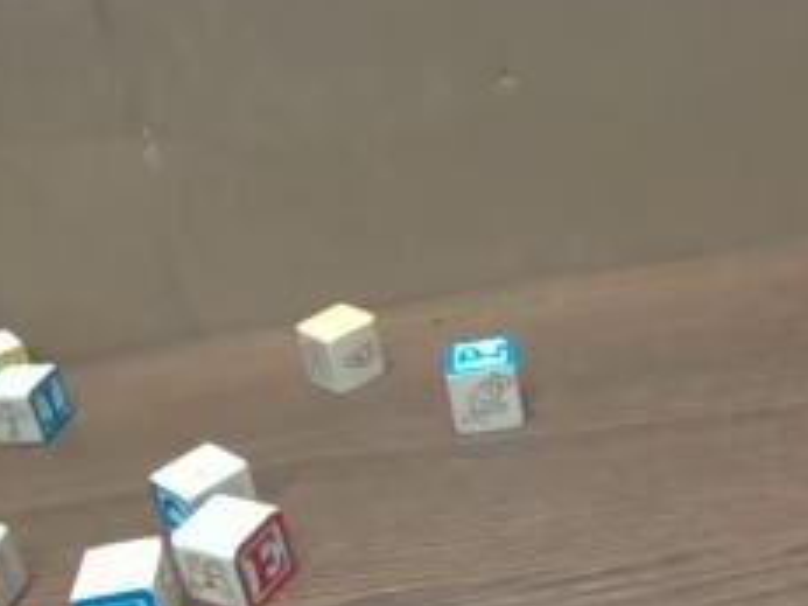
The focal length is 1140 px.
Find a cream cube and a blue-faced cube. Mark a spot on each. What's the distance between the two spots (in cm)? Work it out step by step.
Cream cube: at (341, 345), depth ≈ 54.9 cm
Blue-faced cube: at (124, 590), depth ≈ 39.3 cm
Difference across the image ≈ 11.3 cm
Depth difference = 54.9 − 39.3 = 15.6 cm
Total distance = √(difference across the image² + depth difference²) = √(11.3² + 15.6²) = 19.3 cm
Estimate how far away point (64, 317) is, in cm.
66.4
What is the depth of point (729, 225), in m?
0.609
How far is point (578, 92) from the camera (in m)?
0.583
